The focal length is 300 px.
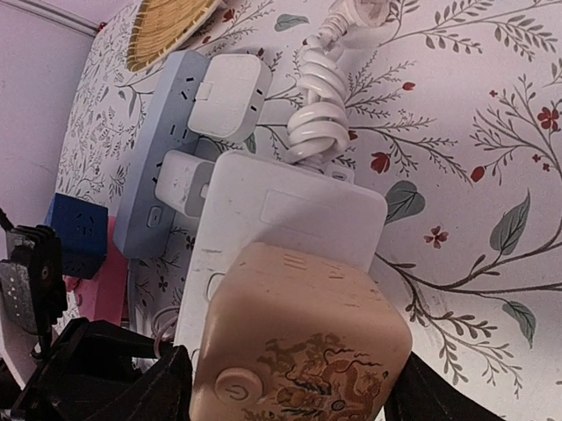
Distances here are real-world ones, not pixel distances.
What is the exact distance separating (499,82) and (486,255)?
90mm

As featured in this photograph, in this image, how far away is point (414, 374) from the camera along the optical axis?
0.069 meters

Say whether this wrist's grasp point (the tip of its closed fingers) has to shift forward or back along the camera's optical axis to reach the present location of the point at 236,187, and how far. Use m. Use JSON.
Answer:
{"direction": "forward", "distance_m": 0.028}

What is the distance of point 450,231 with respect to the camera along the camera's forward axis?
0.426 ft

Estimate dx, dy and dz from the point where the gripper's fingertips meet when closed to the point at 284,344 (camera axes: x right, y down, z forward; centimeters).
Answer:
(-0.1, -1.9, -2.4)

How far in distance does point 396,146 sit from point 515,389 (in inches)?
5.66

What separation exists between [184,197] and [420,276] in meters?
0.155

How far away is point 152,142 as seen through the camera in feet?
0.675

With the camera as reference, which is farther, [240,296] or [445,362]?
[445,362]

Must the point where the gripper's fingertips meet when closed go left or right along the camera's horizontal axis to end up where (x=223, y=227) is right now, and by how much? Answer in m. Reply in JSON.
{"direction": "left", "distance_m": 0.026}

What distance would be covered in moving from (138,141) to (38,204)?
1.750ft

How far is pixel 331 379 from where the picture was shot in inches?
2.73

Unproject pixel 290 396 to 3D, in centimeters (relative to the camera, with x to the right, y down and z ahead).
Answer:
(0.2, 5.0, 6.9)

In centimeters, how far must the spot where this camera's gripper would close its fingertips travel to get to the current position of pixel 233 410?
2.8

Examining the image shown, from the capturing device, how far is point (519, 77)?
4.39 inches

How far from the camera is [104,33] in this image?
0.485m

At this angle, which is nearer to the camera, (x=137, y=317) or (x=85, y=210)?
(x=85, y=210)

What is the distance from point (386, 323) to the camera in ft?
0.235

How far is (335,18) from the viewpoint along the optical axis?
0.511 feet

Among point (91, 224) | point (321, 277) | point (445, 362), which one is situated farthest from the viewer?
point (91, 224)

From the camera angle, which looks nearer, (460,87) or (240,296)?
(240,296)

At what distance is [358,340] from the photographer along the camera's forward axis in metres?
0.069

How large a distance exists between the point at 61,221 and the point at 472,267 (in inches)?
11.92

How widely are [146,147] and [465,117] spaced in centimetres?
21.2

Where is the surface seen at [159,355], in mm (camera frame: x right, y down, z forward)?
(-75, 90, 157)

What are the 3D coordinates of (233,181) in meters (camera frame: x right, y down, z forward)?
(-0.020, -0.011, 0.121)

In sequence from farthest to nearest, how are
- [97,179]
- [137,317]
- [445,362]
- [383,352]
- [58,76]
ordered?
[58,76] → [97,179] → [137,317] → [445,362] → [383,352]
